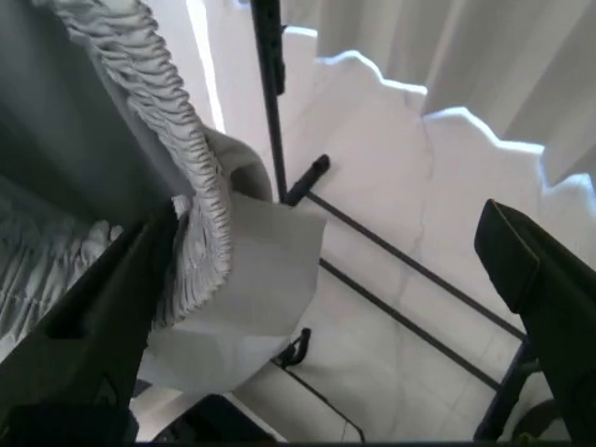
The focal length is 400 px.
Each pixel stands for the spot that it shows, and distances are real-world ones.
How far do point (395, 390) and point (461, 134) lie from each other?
778mm

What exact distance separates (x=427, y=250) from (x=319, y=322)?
1.160ft

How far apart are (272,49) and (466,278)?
30.07 inches

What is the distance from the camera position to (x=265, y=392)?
71.4 centimetres

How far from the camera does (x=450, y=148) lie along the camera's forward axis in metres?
1.22

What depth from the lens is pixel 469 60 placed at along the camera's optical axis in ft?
3.53

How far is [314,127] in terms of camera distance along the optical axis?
126.2 centimetres

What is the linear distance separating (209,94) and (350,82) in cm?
47.0

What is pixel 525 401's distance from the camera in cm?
91.9

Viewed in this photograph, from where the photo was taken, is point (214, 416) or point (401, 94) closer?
point (214, 416)

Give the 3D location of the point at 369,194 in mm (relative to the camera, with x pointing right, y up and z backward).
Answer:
(205, 85, -1161)

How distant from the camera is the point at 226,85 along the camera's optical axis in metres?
1.33

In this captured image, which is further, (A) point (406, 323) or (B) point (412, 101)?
(B) point (412, 101)

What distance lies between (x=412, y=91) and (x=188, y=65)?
0.76m

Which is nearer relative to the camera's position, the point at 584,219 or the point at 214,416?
the point at 214,416

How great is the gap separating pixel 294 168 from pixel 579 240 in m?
0.82

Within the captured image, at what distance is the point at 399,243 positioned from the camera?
109.3 cm

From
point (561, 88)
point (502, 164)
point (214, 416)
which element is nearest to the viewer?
point (214, 416)

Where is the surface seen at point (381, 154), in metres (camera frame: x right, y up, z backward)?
(0.252, 0.209, -1.214)

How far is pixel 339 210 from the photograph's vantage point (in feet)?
3.70

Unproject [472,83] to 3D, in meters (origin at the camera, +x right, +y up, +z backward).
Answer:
(0.500, 0.402, -1.145)

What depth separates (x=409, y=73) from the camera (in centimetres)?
125.9

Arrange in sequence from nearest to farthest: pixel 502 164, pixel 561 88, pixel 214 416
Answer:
pixel 214 416
pixel 561 88
pixel 502 164
